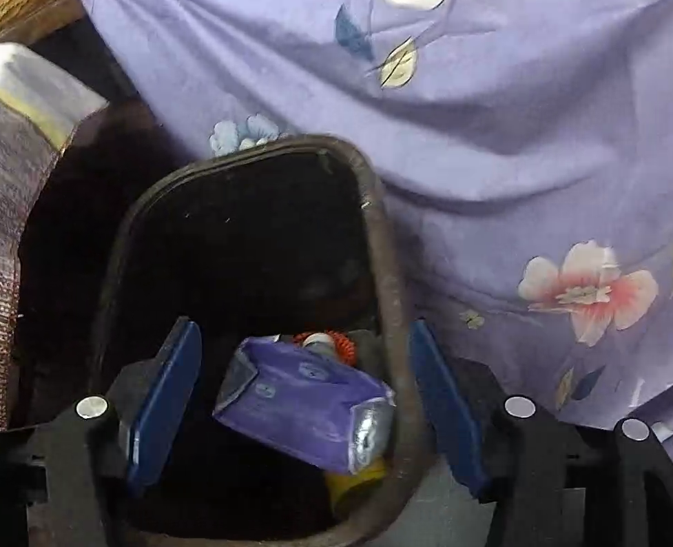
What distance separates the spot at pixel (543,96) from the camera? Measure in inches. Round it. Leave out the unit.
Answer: 11
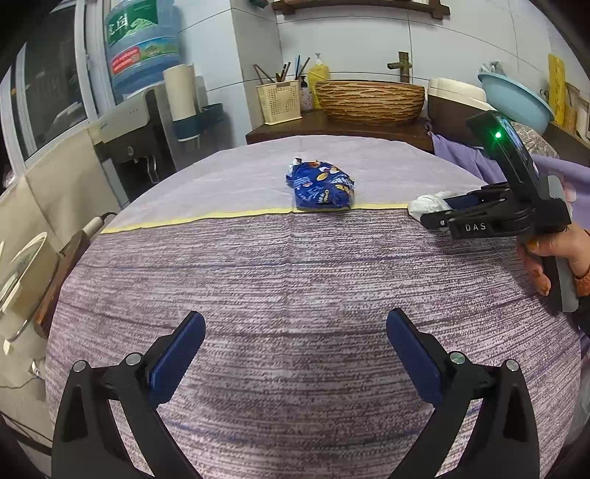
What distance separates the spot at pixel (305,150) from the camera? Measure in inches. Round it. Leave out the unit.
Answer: 17
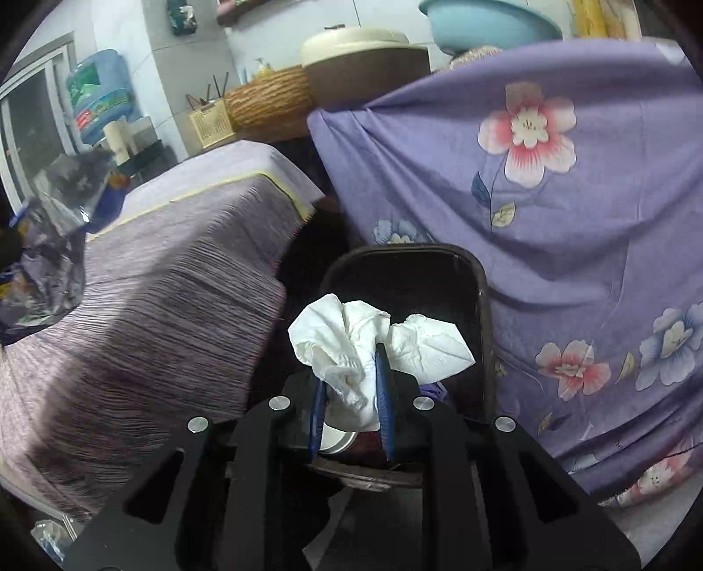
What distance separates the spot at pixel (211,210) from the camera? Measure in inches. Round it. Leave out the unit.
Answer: 9
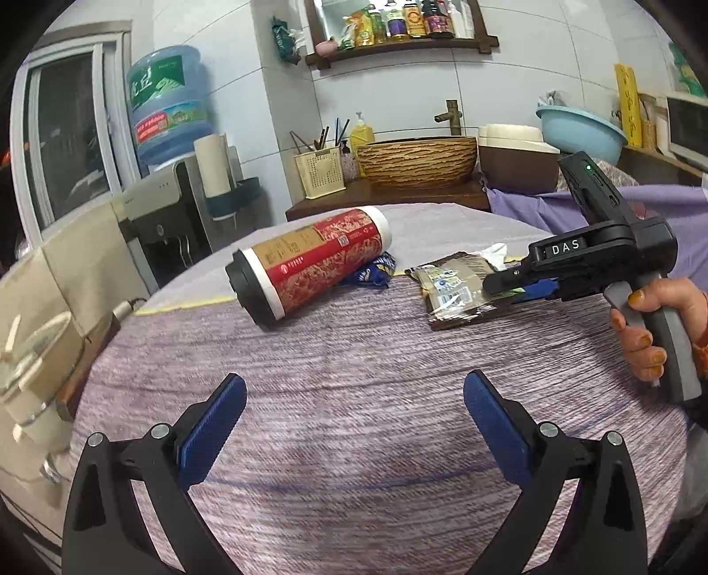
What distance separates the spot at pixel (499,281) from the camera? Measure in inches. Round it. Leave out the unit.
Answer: 8
